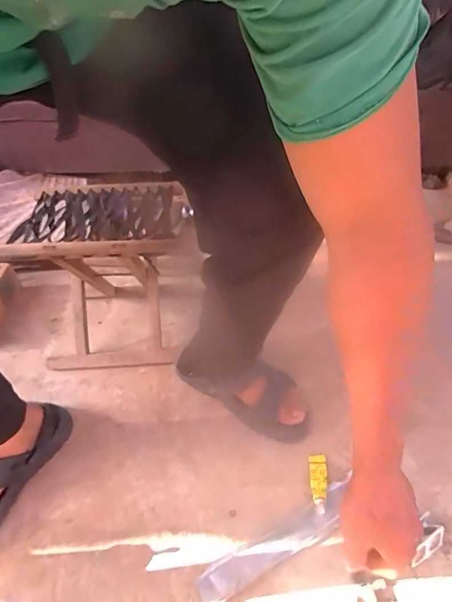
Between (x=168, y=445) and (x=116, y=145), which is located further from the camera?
(x=116, y=145)

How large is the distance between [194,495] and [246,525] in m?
0.09

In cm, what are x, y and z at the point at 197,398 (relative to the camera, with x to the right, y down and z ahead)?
(-5.6, 19.2, 75.1)

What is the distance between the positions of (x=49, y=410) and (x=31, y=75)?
54.5 cm

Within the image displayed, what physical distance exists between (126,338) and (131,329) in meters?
0.03

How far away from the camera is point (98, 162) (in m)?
1.35

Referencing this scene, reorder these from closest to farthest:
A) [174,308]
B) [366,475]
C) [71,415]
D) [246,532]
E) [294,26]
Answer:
[294,26] → [366,475] → [246,532] → [71,415] → [174,308]

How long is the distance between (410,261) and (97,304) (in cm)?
82.7

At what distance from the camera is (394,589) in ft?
1.71

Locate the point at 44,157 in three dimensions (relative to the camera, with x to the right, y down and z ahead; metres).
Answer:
(-0.626, -0.497, 1.321)

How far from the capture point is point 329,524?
57.6 cm

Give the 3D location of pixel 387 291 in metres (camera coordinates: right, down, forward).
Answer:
(0.126, -0.007, 0.298)

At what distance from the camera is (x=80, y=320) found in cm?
80.3

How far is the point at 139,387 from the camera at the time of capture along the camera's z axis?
0.78 metres

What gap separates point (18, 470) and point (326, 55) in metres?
0.68

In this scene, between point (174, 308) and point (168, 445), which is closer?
point (168, 445)

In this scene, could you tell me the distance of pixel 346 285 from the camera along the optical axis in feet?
1.05

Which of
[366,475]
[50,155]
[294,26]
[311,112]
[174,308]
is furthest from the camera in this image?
[50,155]

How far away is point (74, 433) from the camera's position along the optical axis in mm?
719

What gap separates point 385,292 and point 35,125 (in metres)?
1.39

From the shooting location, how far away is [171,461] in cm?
66.4

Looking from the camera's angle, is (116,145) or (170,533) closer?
(170,533)

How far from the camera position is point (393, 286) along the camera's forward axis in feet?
0.96
